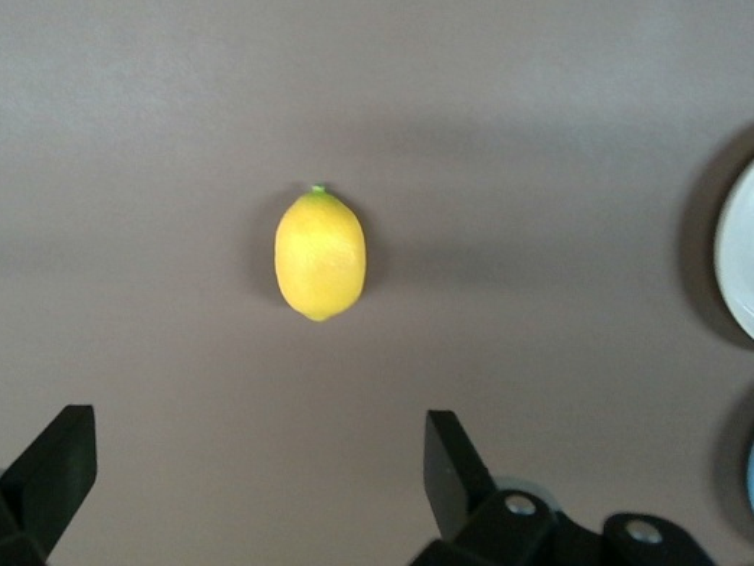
Distance between end-effector fingertips and the lemon? Use centimetres. -> 20.5 cm
